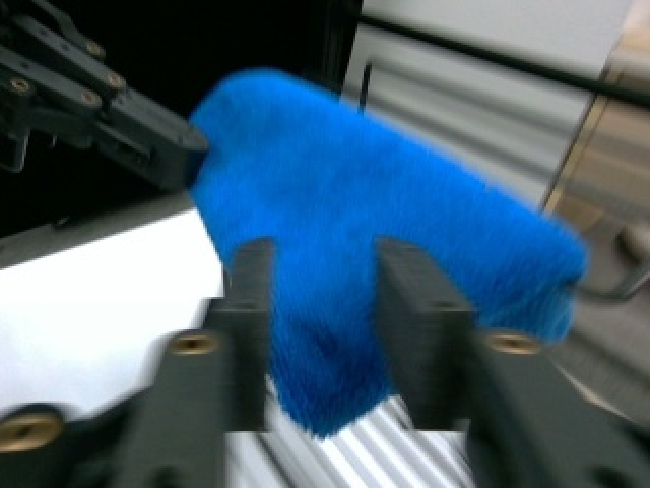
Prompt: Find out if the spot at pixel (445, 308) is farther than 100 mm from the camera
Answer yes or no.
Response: No.

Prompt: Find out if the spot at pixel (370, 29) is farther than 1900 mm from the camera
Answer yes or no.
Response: No.

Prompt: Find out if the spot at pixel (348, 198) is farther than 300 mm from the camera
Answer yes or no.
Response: No.

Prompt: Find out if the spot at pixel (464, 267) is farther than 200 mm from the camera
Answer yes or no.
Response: No.

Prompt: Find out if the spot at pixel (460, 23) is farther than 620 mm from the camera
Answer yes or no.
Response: Yes.

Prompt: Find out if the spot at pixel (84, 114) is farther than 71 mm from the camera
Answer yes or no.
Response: Yes.

